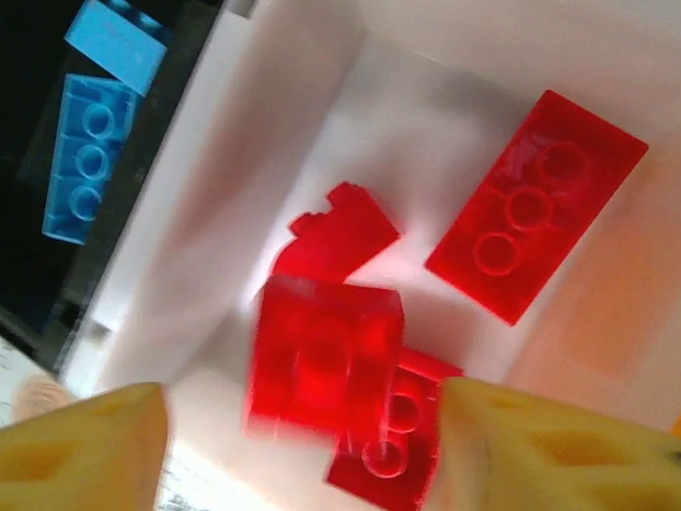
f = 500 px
The gripper should steer clear of the white container @ <218, 176>. Does that mean moving down or up in the image?
Down
If the gripper were moved to the right, would it end up farther from the white container @ <218, 176>? Return a boolean.
True
would the gripper's fingertips end up beyond the white container @ <218, 176> after going 3 centimetres forward? Return a boolean.
False
